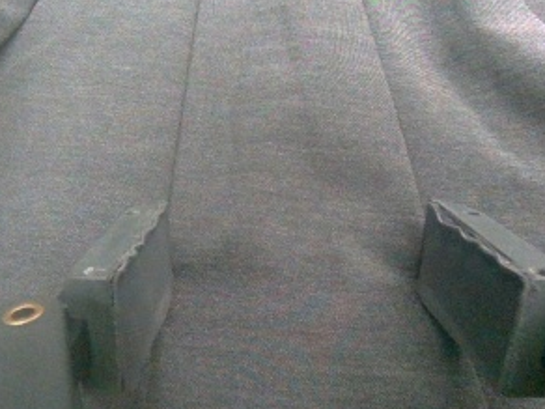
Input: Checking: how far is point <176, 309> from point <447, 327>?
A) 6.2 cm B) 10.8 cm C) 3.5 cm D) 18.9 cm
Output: A
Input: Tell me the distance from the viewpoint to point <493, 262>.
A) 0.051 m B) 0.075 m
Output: B
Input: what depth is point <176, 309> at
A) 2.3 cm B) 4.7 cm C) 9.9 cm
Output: C
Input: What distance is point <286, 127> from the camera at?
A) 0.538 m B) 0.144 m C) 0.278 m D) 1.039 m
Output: B
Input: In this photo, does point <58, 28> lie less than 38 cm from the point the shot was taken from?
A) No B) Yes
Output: B
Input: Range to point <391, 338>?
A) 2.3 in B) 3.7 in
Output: B
